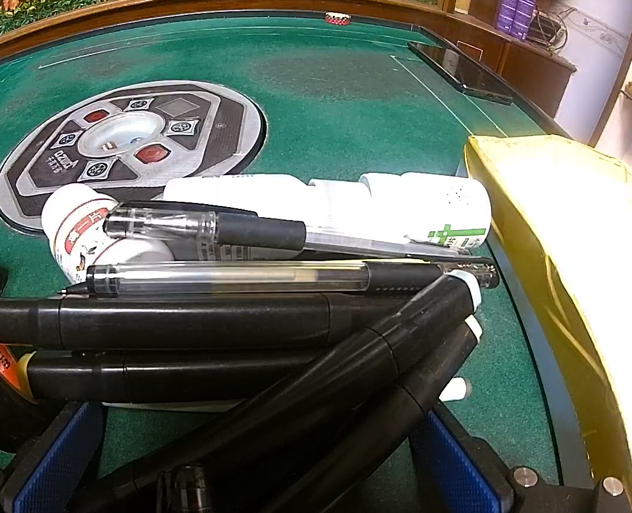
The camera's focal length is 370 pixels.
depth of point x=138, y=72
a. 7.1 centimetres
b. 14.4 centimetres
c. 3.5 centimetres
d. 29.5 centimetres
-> d.
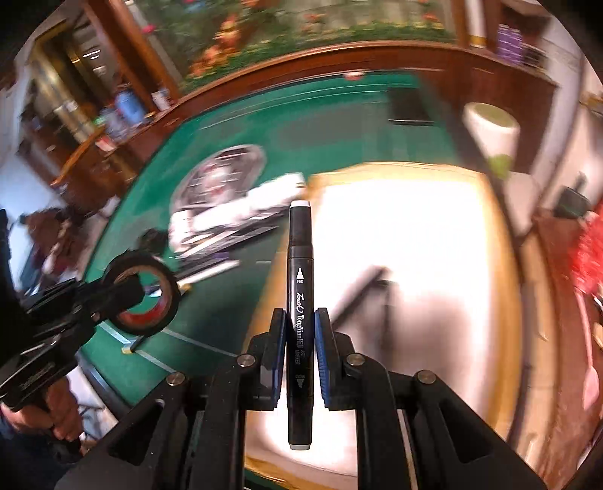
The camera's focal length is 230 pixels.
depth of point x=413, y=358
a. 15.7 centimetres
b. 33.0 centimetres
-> a.
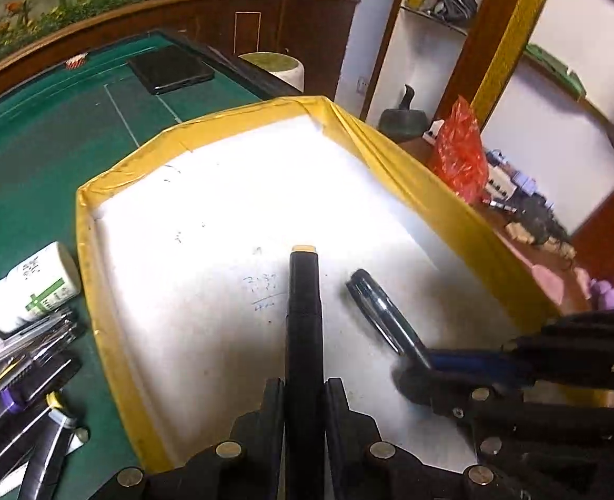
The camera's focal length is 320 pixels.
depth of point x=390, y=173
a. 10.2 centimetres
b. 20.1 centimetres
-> b.
